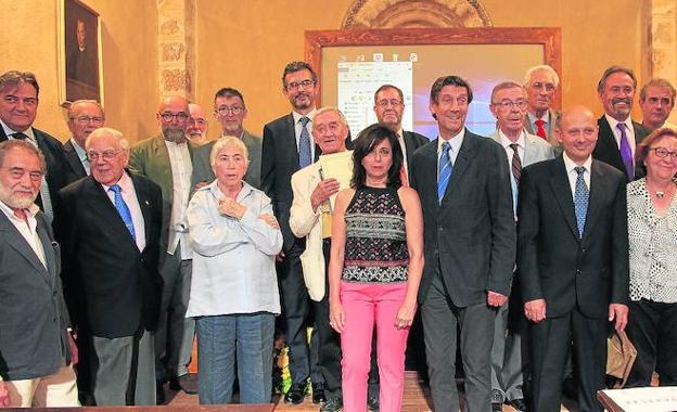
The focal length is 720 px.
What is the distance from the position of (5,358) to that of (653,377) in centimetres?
363

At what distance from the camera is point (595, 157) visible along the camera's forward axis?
13.2ft

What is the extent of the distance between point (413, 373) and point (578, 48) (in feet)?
15.1

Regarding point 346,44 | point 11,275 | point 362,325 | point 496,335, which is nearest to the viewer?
point 11,275

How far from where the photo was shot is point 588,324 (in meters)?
3.29

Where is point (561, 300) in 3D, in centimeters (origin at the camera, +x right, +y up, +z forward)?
(101, -43, 328)

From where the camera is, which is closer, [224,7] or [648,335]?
[648,335]

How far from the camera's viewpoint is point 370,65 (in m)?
6.41

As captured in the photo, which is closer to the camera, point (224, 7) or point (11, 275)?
point (11, 275)

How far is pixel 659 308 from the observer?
3.54 m

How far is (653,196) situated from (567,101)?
4.31m

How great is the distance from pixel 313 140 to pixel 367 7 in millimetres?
4115

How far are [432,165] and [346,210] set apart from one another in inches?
18.5

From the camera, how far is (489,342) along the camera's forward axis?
3285mm

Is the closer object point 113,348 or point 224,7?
point 113,348

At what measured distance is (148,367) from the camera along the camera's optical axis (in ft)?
11.7

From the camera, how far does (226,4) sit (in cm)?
771

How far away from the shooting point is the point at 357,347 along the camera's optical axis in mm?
3160

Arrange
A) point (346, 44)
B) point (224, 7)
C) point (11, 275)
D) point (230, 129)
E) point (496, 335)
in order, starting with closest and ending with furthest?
point (11, 275) → point (496, 335) → point (230, 129) → point (346, 44) → point (224, 7)

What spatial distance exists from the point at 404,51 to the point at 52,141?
3.57 meters

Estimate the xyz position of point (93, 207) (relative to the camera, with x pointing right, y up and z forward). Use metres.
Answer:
(-1.14, -0.01, 3.36)

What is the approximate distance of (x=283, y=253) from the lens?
3910 mm

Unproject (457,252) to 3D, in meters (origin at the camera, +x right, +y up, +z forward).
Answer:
(0.54, -0.21, 3.25)
